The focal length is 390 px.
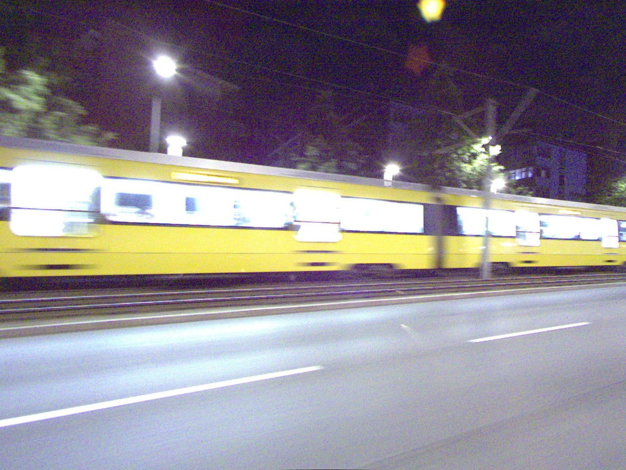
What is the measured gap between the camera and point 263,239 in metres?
12.2

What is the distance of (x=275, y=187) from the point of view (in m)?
12.4

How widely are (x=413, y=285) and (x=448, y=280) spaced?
3298mm

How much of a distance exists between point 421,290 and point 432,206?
17.5ft

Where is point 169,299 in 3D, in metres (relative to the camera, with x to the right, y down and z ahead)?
(-3.38, 1.47, 9.30)

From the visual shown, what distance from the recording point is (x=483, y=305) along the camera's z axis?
28.1 feet

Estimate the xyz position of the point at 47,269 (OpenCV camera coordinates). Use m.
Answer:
(-6.52, 0.81, 9.81)

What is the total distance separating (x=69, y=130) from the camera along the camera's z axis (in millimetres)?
26297

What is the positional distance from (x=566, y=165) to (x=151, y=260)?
76.7 meters

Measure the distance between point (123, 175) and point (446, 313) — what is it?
29.0ft

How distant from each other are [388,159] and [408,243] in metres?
29.1

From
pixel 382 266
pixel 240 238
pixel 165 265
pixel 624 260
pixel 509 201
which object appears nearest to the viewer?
pixel 165 265

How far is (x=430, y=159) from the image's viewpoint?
3699 cm

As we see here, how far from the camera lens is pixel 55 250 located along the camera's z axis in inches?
388

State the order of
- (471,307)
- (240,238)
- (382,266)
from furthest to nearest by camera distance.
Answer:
(382,266) > (240,238) > (471,307)

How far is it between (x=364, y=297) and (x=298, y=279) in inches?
185

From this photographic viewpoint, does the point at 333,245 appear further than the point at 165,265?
Yes

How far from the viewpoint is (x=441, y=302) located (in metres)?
8.69

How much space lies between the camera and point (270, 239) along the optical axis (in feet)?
40.4

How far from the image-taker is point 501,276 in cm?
1493

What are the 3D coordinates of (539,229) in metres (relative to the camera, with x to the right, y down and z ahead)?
(11.14, -0.25, 18.43)

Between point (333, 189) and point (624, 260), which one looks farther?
point (624, 260)

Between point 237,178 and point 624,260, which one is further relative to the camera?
point 624,260
